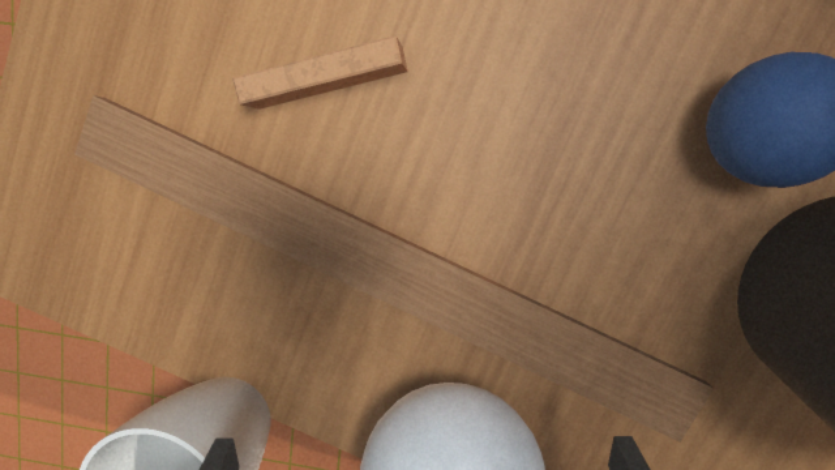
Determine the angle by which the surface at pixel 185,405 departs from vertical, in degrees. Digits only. 5
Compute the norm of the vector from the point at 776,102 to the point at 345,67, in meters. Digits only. 0.135
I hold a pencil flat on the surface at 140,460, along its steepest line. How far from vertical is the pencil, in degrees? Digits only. 7
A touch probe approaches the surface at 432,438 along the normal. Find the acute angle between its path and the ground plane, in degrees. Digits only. 34
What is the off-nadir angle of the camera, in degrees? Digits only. 11
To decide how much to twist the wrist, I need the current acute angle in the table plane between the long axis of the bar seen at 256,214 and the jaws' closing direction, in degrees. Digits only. 25
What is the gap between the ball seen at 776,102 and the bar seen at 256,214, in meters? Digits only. 0.073
